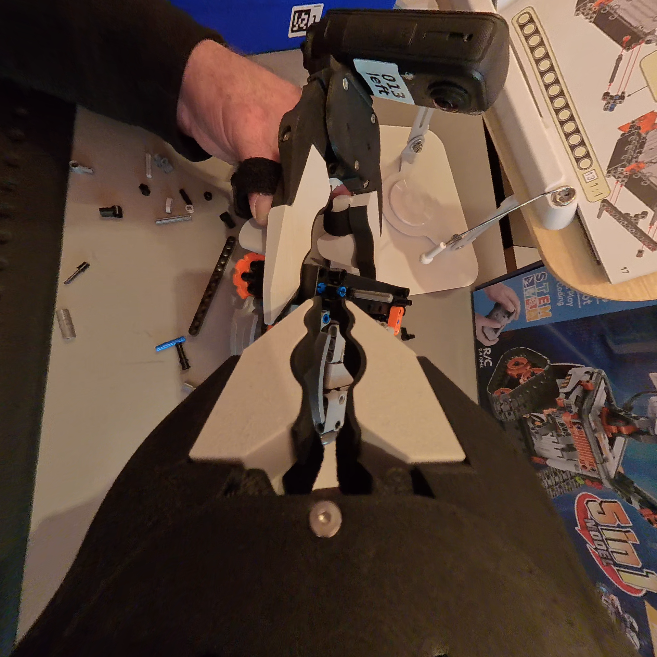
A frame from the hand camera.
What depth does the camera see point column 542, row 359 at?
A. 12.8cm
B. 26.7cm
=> B.
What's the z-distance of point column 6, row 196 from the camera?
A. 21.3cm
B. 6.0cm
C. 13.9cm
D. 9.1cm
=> A.
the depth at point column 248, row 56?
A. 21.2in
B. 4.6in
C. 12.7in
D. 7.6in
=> C.
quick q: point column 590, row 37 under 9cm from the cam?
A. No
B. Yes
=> A.
